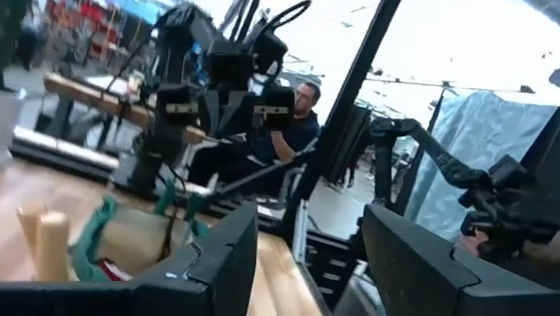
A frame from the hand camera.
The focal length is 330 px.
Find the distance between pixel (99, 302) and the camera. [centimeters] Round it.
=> The estimated depth of pixel (99, 302) from the camera is 3 cm.
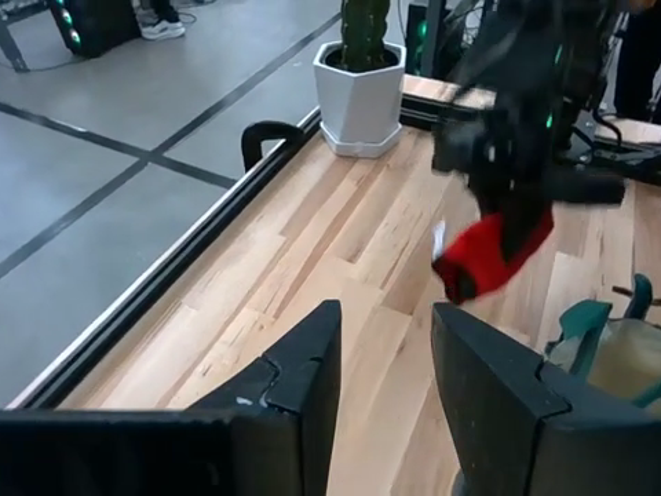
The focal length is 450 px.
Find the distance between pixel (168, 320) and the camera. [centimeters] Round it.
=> The estimated depth of pixel (168, 320) from the camera is 50 cm.
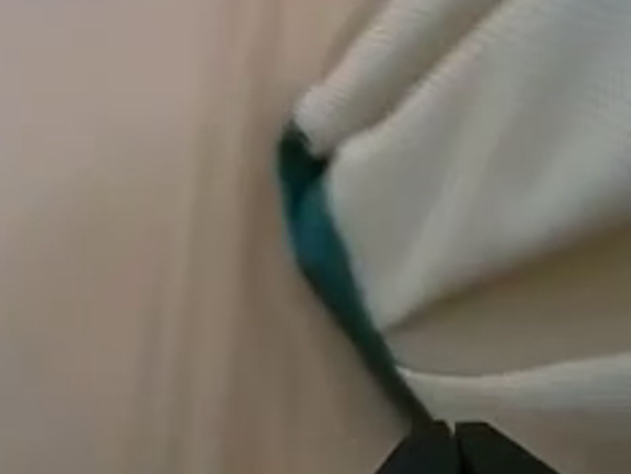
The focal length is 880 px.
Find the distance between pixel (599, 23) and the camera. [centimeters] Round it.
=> The estimated depth of pixel (599, 23) from the camera is 11 cm.
